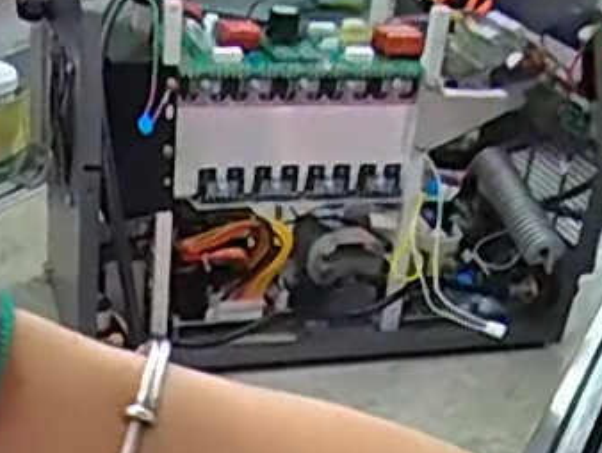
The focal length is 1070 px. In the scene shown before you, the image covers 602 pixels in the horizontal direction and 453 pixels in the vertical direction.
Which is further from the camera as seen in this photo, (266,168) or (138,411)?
(266,168)

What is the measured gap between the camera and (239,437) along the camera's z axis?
26.3cm

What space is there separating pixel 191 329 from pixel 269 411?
25.81 inches

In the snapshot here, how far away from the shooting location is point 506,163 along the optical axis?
3.310 ft

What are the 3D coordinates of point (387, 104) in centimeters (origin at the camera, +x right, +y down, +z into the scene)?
(7.0, -9.9, 88.6)

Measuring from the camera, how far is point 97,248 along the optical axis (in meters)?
0.805

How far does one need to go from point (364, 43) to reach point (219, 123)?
0.149 m

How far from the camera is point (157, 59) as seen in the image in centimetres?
80.7

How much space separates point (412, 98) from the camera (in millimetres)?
902

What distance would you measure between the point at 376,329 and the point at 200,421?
28.97 inches

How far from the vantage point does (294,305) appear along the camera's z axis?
0.948 m

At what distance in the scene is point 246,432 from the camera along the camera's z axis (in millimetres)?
264

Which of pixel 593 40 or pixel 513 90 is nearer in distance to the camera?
pixel 593 40

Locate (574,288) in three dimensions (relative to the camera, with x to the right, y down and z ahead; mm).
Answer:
(257, 58, 1013)

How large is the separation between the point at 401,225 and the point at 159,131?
0.255 metres

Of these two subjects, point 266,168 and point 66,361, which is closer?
point 66,361

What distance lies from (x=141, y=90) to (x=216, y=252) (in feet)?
0.536

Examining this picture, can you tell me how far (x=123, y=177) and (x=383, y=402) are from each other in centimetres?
29.1

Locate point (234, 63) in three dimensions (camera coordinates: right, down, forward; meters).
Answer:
(-0.053, -0.128, 0.845)

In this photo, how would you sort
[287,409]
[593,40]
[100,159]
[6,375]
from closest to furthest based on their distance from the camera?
[6,375] < [287,409] < [100,159] < [593,40]

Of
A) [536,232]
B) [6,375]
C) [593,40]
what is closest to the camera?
[6,375]

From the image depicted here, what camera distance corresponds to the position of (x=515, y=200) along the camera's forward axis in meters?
1.007

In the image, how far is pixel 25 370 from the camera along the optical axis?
0.238m
